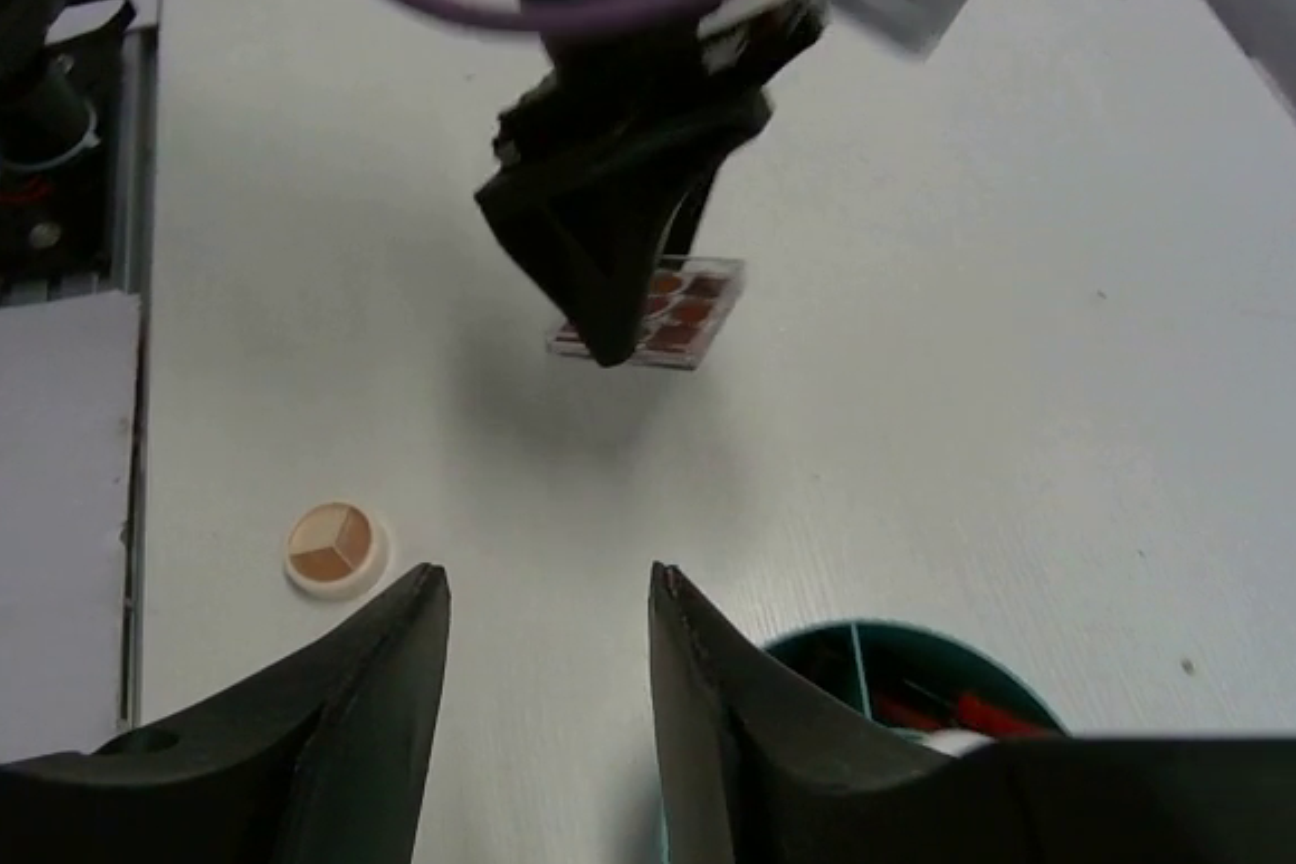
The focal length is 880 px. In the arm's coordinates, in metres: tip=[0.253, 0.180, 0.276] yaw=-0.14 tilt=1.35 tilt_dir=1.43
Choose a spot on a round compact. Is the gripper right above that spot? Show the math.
Round compact: at (338, 545)
Spot straight below the gripper: (580, 795)
Error right in the picture ≈ -0.117 m
Error up in the picture ≈ 0.113 m
Picture right, in the arm's axes = (cos(yaw), sin(yaw)) = (cos(-0.14), sin(-0.14)) = (0.990, -0.140)
Picture up, in the arm's axes = (-sin(yaw), cos(yaw)) = (0.140, 0.990)
Move = error right · picture right + error up · picture up = -0.117 · (0.990, -0.140) + 0.113 · (0.140, 0.990) = (-0.100, 0.128) m
Target = tip + move = (0.253, 0.180) + (-0.100, 0.128) = (0.153, 0.308) m
Length of the move = √((-0.100)² + 0.128²) = 0.162 m
Lined up (within 0.02 m)? 0.162 ≥ 0.02, so no
